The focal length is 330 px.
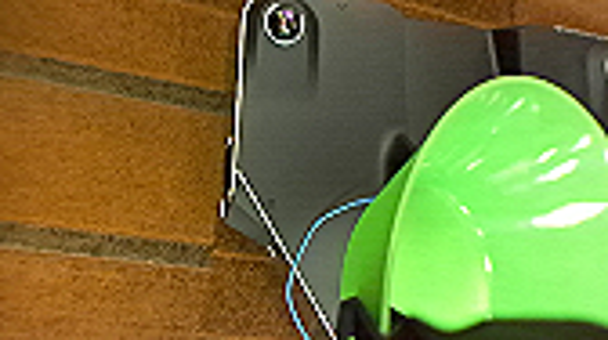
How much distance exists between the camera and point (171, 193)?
2.216 ft

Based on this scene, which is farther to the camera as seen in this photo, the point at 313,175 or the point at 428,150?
the point at 313,175

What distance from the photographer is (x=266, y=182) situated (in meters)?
0.397

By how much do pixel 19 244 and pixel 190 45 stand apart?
20.11 inches

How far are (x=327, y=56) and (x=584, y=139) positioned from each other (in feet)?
1.080

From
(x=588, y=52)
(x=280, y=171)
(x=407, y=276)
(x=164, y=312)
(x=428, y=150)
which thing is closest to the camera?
(x=428, y=150)

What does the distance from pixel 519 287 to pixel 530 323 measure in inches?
5.15

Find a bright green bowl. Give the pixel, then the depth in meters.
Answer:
(486, 204), 0.193 meters

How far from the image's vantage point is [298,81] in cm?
43.1

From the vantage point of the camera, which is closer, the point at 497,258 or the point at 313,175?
the point at 497,258

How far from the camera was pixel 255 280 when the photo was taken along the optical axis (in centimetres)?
70.0

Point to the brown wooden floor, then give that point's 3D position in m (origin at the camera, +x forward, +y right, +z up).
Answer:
[110,157], at (0.658, -0.388, 0.026)

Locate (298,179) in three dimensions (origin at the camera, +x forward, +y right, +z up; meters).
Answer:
(0.407, -0.006, -0.011)

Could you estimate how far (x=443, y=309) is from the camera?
0.575 ft

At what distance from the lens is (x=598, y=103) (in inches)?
21.02

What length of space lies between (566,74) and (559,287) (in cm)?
50.1

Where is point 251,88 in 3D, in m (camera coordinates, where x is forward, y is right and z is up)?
(0.418, -0.066, 0.104)

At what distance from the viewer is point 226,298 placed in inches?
27.18

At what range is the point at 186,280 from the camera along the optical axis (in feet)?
2.225
